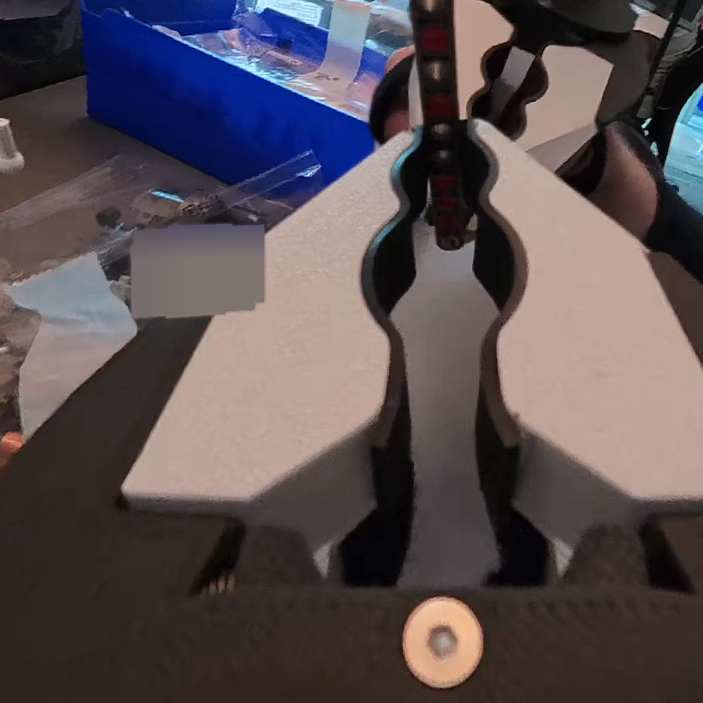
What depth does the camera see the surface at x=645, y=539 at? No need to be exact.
6 cm
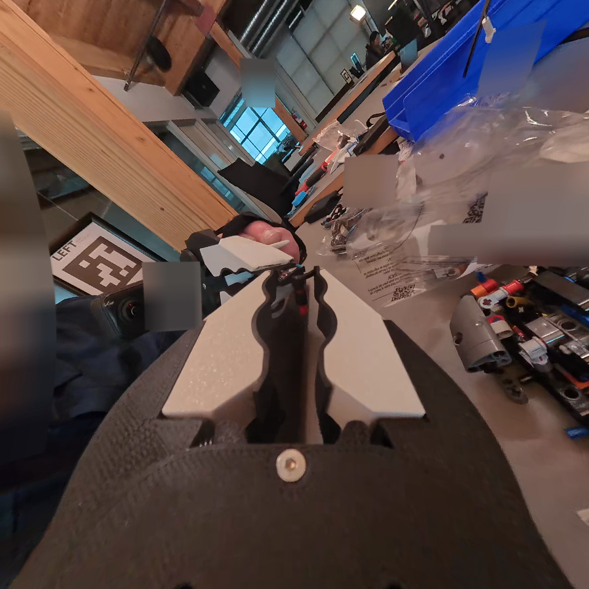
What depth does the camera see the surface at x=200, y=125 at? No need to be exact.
462 cm
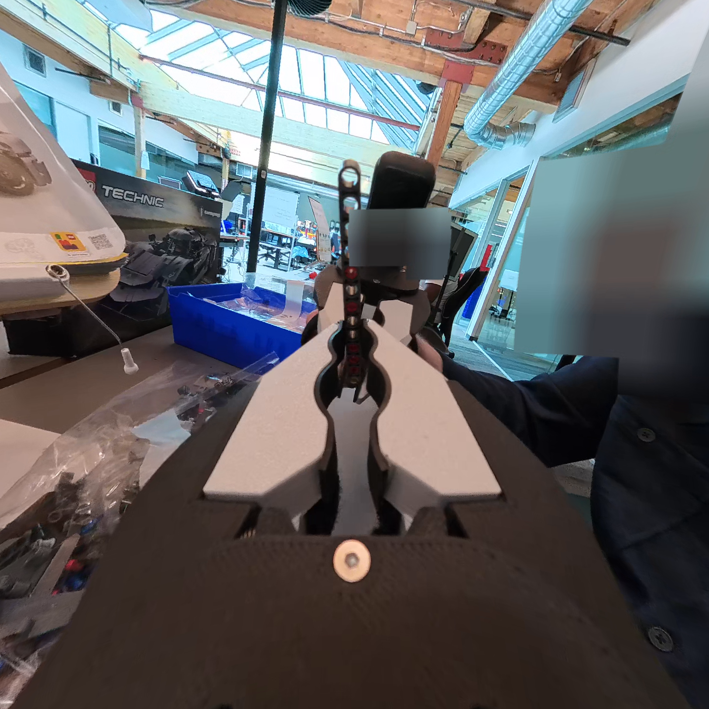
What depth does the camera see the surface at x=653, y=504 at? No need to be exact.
28 cm
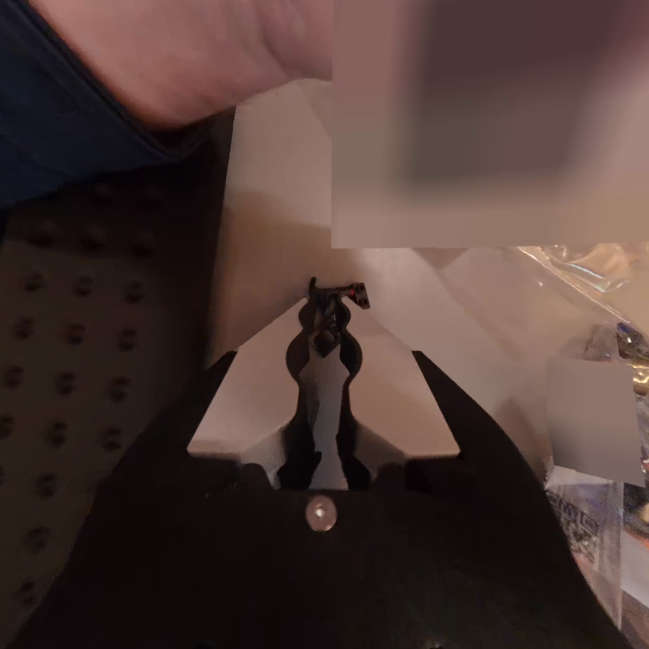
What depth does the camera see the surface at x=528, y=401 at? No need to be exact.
18 cm
